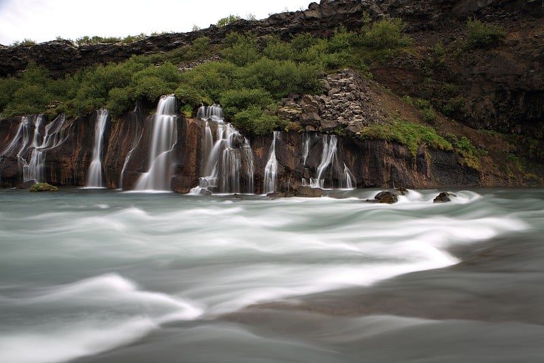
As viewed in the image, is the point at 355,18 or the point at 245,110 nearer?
the point at 245,110

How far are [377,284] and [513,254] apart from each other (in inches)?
105

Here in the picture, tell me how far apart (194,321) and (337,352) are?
1492 mm

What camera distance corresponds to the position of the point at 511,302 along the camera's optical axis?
13.1 feet

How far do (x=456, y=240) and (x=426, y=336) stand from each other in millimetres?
4770

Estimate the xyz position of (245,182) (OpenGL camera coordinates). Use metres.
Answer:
(-1.06, -0.06, -16.12)

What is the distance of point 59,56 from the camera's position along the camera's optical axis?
33219 mm

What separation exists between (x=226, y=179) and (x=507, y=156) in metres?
13.7

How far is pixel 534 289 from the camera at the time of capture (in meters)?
4.30

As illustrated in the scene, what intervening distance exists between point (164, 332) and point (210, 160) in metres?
13.0

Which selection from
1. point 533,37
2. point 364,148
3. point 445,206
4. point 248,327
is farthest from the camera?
point 533,37

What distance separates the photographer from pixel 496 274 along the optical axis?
496 cm

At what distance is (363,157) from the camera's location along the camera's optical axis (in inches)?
655

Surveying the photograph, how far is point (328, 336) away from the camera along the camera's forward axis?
336 cm

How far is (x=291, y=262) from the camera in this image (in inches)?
242

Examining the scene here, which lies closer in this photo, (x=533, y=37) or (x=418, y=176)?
(x=418, y=176)

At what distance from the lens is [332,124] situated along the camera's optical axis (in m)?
16.9

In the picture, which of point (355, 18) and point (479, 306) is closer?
point (479, 306)

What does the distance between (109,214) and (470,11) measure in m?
25.5

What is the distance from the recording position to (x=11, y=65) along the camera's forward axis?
3325 centimetres

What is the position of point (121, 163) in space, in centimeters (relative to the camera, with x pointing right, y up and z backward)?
(-685, 83, -1809)

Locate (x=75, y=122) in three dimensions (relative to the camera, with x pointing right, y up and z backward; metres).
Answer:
(-9.86, 2.97, -20.02)

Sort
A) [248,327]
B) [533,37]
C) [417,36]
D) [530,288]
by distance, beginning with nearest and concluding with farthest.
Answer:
[248,327] < [530,288] < [533,37] < [417,36]
